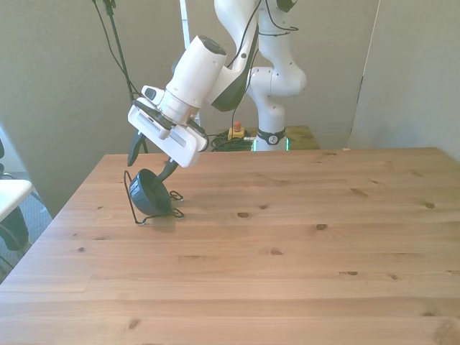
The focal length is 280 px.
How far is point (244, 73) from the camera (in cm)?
69.2
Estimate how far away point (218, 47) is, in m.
0.580
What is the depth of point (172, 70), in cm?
62.7
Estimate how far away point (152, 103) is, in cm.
62.4
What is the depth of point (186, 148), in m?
0.614
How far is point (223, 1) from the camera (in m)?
0.692
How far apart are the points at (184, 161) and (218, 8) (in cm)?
41.2
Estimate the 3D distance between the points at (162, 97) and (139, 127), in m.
0.105
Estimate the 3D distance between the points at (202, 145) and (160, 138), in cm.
10.1
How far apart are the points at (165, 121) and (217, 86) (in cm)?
14.8
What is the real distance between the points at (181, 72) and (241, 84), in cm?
16.4
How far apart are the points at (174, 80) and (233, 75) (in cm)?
15.6
